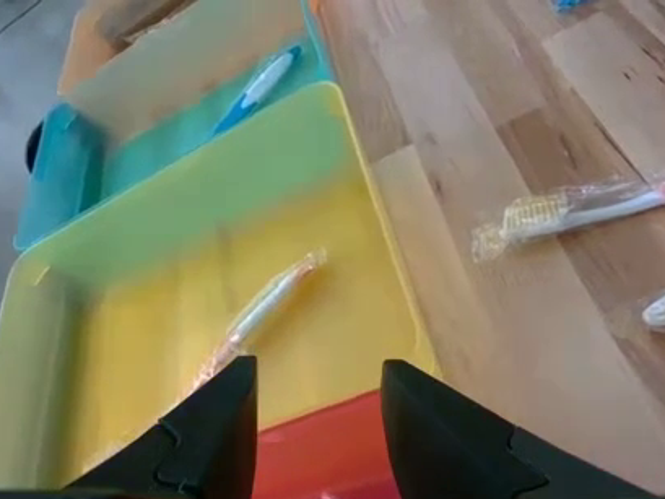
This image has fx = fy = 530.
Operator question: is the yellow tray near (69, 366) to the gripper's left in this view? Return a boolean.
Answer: true
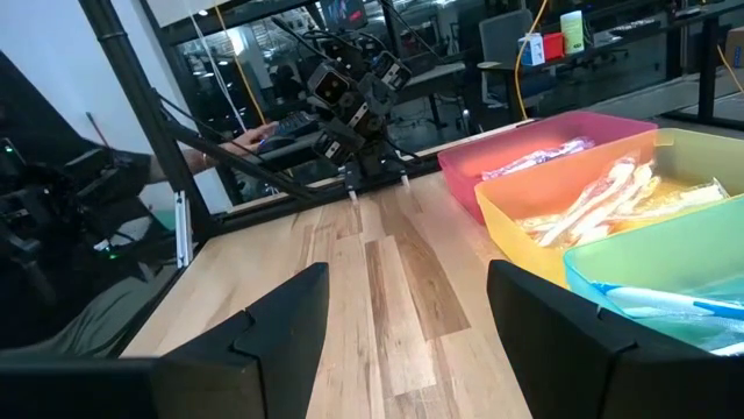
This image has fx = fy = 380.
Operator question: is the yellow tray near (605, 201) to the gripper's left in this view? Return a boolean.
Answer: false
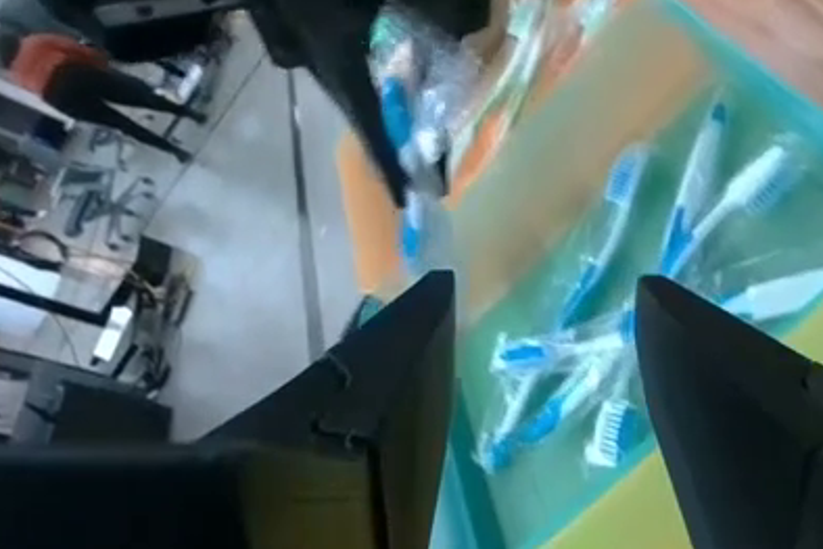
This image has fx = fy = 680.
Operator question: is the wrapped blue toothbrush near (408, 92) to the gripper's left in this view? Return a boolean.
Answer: true
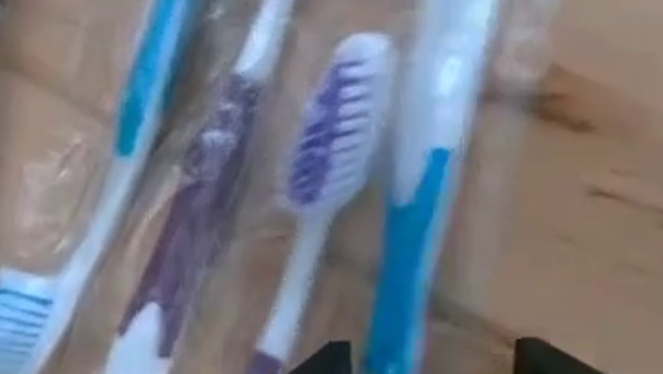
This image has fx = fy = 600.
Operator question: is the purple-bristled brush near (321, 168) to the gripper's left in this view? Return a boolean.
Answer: true
